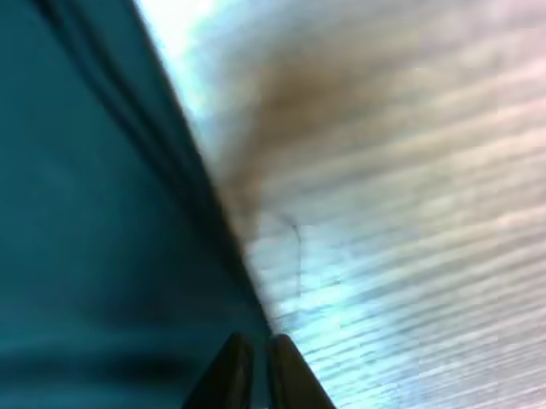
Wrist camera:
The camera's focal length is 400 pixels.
- Which object, the spot at pixel x=404, y=341 or the spot at pixel x=208, y=90, has more distance to the camera?
- The spot at pixel x=404, y=341
- Is the spot at pixel x=534, y=322 in front of the spot at pixel x=218, y=76, as seen from the camera?
- No
- How far from the spot at pixel x=464, y=142 is the spot at pixel x=377, y=391?
- About 0.09 m
- Find the depth of the spot at pixel x=464, y=142.
- About 0.11 m
